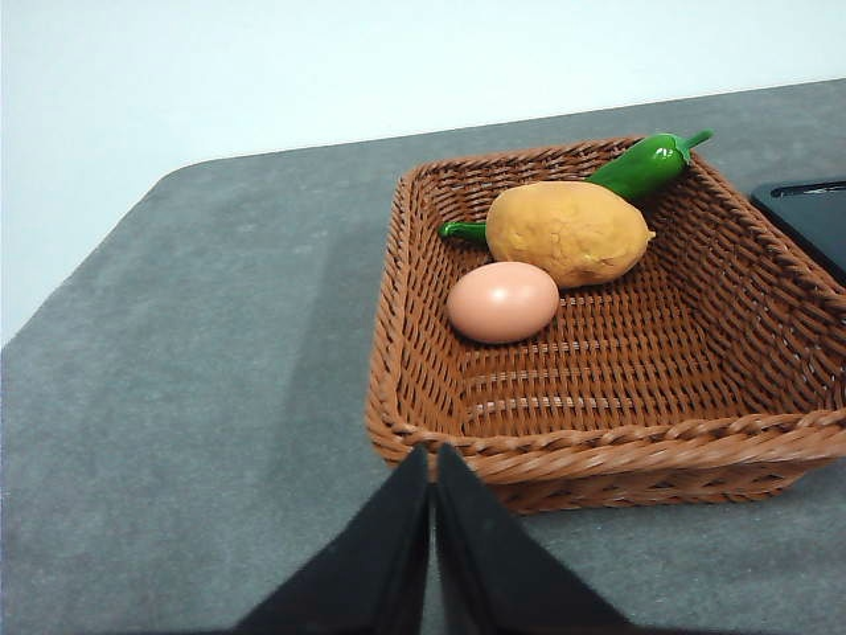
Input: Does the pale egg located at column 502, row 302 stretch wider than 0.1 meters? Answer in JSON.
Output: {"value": false}
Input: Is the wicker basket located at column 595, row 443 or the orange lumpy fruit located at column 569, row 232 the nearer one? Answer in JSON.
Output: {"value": "wicker basket"}
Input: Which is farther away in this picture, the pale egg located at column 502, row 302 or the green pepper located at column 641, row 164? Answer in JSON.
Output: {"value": "green pepper"}
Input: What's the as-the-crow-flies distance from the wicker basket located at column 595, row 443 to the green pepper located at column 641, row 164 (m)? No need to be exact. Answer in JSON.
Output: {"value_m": 0.24}
